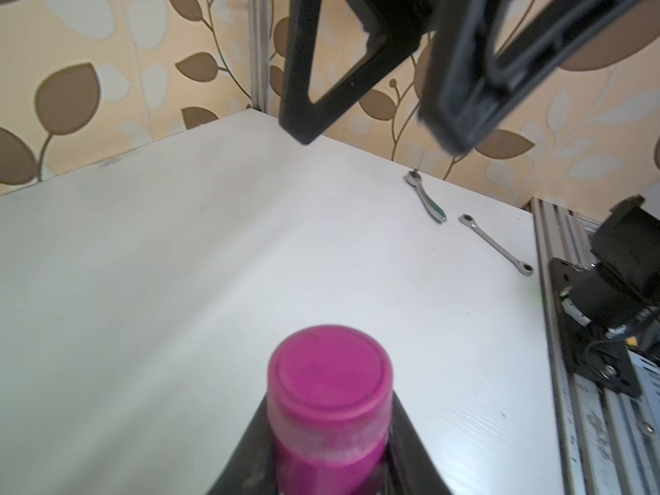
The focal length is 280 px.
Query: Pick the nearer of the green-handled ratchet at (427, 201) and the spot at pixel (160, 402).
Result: the spot at pixel (160, 402)
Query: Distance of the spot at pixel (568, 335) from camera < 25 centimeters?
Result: no
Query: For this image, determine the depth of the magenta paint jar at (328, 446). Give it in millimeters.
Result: 57 millimeters
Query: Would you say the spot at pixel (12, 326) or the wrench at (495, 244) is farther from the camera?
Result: the wrench at (495, 244)
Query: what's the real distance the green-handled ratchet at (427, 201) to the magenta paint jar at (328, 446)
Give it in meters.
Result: 0.491 meters
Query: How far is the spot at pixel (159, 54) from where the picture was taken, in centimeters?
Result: 50.6 centimeters
